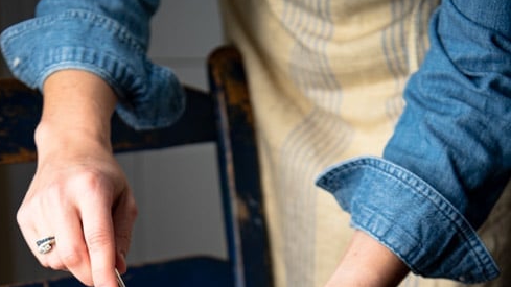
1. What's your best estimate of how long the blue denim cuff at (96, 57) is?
18 cm.
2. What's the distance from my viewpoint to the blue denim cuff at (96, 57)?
120 cm.
